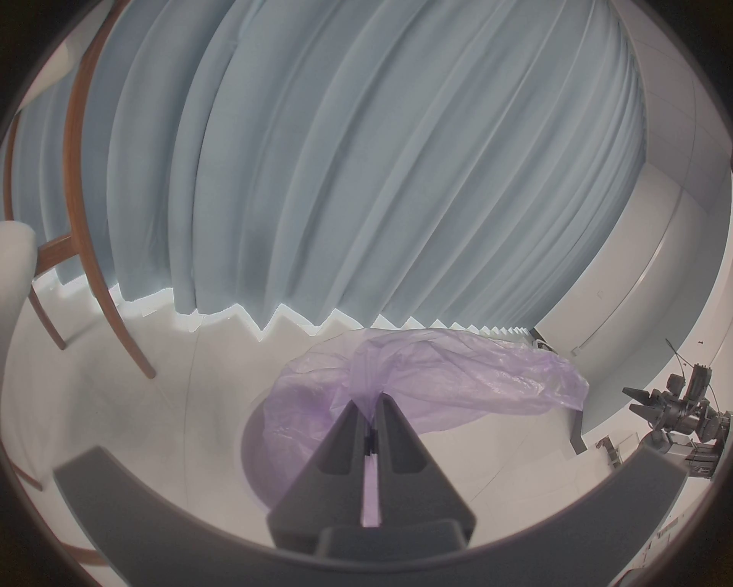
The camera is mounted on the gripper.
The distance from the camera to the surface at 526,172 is 555 millimetres.
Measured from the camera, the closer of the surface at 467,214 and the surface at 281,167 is the surface at 281,167.
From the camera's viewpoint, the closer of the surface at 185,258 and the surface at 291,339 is the surface at 185,258.
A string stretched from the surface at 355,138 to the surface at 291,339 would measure 613 millimetres.
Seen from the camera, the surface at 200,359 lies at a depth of 421 millimetres.
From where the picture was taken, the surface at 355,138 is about 395 millimetres away.
